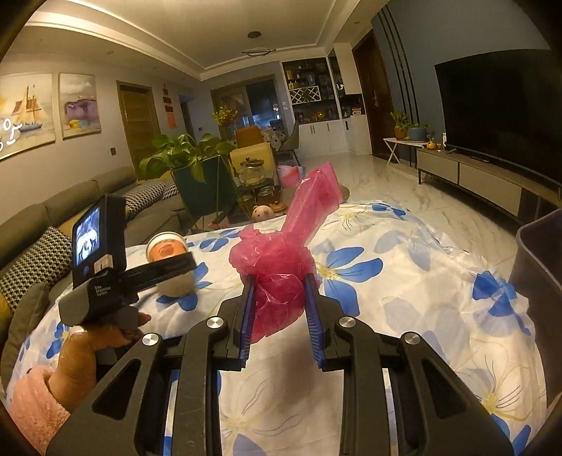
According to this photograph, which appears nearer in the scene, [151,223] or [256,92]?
[151,223]

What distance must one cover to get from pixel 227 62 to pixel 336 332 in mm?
5265

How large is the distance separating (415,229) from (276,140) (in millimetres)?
3371

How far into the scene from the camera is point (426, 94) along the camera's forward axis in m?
1.725

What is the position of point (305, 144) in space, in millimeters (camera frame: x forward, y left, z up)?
(4652, -566, 1936)

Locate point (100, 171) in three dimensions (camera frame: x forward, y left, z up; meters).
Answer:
(1.692, 1.950, 0.637)

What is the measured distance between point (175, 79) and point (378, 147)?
4248 millimetres

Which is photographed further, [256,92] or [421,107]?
[256,92]

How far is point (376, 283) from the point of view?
176 mm

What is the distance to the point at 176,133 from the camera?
11.570ft

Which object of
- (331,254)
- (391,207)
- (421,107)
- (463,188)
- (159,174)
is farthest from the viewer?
(421,107)

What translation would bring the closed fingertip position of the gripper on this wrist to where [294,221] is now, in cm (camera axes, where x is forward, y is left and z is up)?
(0.7, -0.7, 4.2)

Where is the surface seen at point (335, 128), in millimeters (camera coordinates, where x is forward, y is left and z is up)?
(4382, -1224, 2260)

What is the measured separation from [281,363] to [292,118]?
16.573 feet

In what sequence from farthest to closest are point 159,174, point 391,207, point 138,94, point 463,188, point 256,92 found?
point 256,92
point 138,94
point 463,188
point 159,174
point 391,207

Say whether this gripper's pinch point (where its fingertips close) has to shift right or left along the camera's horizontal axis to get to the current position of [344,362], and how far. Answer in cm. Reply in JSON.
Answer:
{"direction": "right", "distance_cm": 2.1}

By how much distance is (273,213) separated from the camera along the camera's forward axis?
2.312ft

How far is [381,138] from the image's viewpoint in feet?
11.242

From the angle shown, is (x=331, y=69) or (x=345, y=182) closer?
(x=345, y=182)

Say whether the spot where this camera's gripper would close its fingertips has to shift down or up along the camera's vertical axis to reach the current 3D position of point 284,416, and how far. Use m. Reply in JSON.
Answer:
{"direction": "down", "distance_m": 0.089}

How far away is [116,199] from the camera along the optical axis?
0.157m

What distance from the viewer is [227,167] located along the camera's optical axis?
0.578 metres

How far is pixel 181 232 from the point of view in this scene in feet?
5.015

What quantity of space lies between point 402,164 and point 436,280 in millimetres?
3199

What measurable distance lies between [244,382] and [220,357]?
0.105 metres

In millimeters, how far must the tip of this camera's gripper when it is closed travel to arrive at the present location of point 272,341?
67

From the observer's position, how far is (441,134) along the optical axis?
1.751 meters
